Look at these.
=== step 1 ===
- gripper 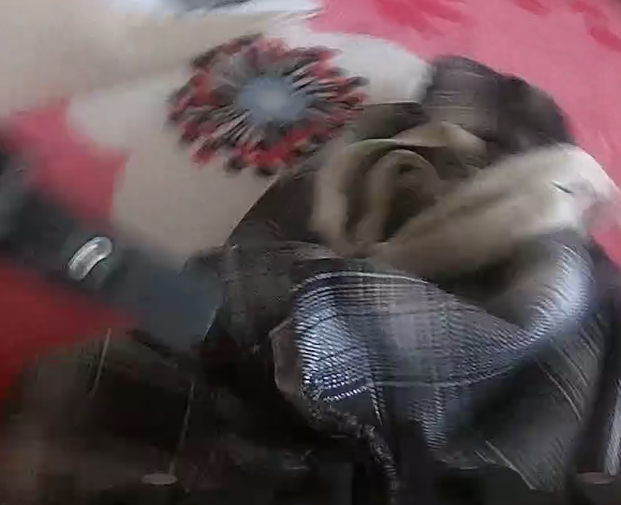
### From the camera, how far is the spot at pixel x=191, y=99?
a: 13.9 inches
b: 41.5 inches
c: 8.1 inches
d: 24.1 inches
a

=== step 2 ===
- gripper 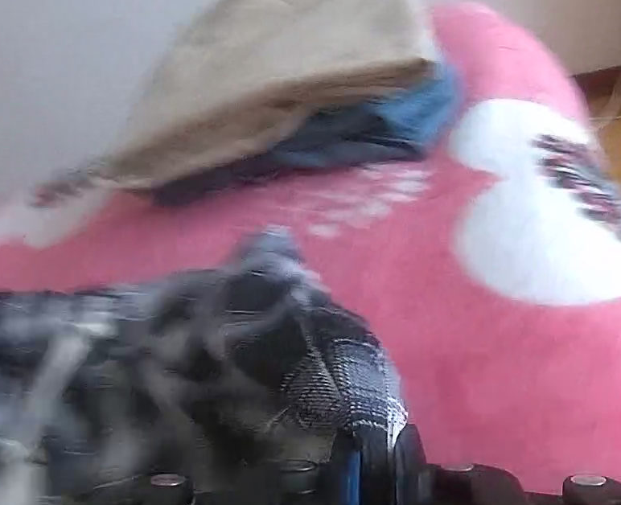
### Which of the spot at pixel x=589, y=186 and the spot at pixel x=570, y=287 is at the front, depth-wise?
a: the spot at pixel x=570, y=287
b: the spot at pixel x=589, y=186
a

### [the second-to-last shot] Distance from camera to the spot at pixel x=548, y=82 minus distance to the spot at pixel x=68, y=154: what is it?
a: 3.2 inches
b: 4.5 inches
b

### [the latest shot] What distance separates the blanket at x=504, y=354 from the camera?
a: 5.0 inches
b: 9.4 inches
b

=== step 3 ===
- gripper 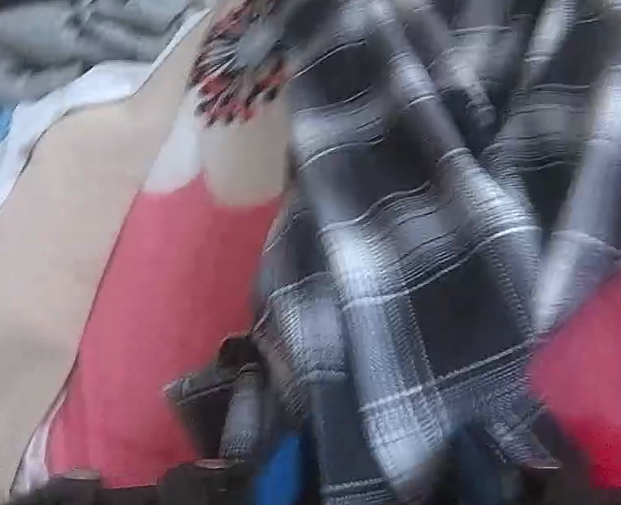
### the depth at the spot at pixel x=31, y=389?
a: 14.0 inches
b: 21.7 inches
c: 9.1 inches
a

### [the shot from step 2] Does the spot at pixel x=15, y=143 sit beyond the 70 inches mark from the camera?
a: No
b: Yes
a

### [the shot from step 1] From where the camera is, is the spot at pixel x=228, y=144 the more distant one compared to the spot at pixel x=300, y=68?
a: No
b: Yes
a

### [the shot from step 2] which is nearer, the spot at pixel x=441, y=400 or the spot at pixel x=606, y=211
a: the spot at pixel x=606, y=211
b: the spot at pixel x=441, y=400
b

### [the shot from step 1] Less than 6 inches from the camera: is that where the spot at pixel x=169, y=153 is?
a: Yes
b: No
b

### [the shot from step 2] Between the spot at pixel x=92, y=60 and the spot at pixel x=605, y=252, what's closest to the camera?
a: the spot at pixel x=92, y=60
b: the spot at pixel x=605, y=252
b

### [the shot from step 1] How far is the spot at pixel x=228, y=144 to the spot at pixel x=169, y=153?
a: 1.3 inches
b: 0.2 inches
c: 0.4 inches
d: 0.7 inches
a

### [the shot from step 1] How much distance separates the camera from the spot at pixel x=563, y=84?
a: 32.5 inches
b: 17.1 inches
b

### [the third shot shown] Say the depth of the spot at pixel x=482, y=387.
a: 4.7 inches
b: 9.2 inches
a

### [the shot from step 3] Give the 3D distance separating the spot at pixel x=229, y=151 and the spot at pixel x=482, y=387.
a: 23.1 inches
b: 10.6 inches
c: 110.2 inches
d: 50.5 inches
b

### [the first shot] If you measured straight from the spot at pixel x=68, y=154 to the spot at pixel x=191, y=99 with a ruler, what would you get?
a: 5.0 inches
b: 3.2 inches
b

